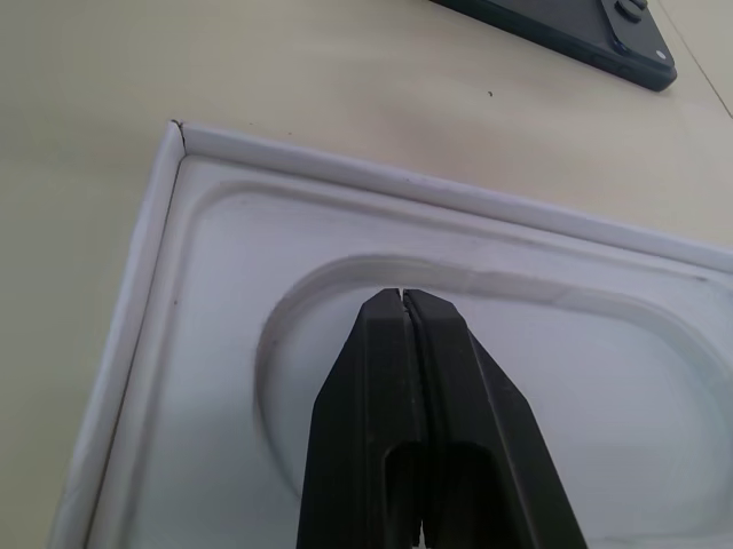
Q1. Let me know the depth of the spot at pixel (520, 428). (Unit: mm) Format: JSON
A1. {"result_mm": 61}

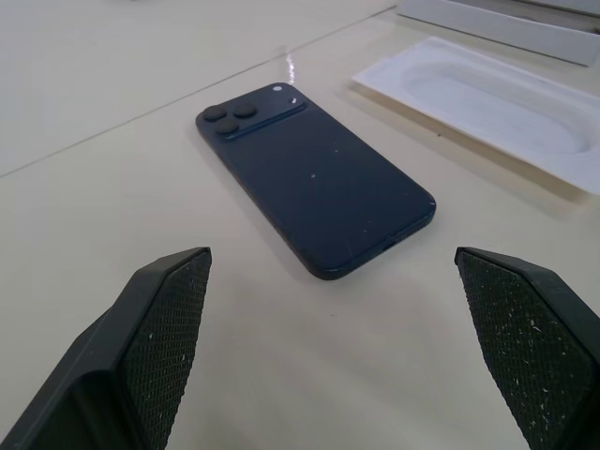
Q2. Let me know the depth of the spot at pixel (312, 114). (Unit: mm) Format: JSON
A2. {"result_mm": 230}

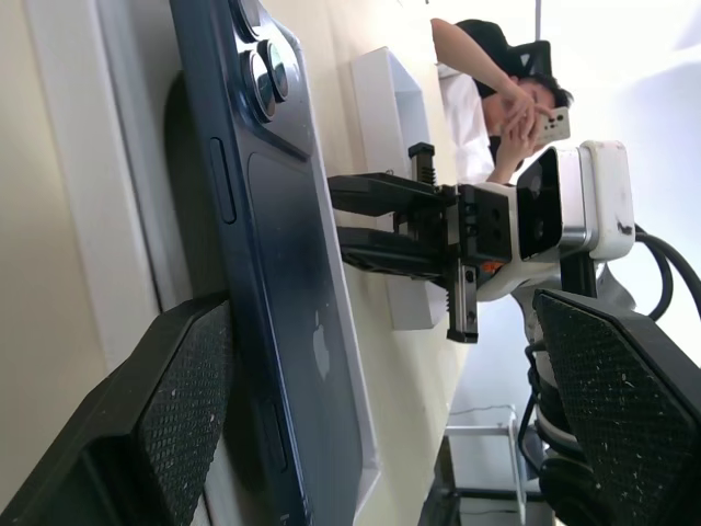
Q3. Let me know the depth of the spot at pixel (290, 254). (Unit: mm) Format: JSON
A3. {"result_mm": 111}

